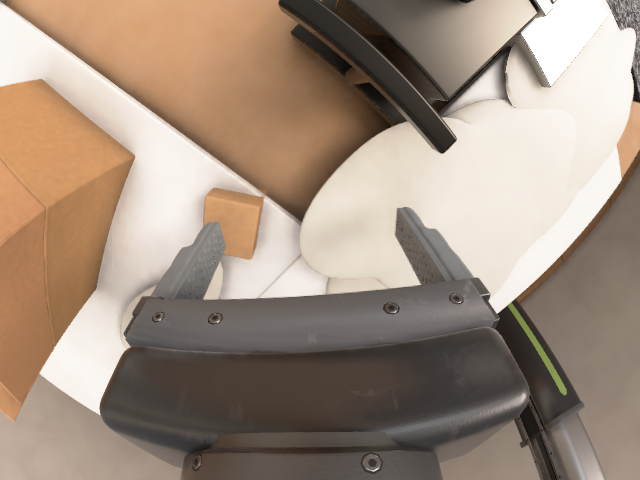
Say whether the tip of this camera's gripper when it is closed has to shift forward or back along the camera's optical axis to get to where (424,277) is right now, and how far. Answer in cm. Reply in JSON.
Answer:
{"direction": "back", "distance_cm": 4.4}

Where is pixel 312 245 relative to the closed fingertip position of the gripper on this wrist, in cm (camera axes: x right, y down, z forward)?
(0.2, 1.2, 3.1)

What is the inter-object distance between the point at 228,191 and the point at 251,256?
0.166ft

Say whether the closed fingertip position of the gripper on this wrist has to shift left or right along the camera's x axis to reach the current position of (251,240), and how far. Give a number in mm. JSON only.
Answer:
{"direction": "left", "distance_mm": 41}

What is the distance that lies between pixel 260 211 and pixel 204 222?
0.136 feet

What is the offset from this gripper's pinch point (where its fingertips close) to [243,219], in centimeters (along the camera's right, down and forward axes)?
(-4.5, -0.6, 1.2)

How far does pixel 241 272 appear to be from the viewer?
0.727 ft

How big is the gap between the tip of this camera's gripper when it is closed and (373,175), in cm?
5.5

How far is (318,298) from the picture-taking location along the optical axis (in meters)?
0.076

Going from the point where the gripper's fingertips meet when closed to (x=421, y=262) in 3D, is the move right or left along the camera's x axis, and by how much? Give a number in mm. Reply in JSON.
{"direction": "right", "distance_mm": 56}

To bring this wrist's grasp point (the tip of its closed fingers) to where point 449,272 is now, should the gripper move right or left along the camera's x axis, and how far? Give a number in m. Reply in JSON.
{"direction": "right", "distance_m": 0.061}

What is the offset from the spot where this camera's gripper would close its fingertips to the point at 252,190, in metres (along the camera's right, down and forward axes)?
(-0.041, -0.028, 0.021)

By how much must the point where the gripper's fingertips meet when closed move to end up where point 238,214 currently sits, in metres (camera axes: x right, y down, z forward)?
(-0.048, -0.010, 0.010)

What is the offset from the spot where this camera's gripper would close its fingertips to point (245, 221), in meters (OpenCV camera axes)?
(-0.044, -0.005, 0.013)

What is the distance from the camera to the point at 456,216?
7.29 inches

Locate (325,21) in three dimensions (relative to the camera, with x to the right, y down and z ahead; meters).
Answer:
(0.002, -0.086, 0.079)

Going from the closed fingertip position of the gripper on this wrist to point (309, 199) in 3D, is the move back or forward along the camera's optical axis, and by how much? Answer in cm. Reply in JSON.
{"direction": "forward", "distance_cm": 4.3}

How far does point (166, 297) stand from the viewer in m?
0.097

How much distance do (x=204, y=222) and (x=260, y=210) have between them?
0.042 m

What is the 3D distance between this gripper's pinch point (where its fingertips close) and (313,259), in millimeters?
43
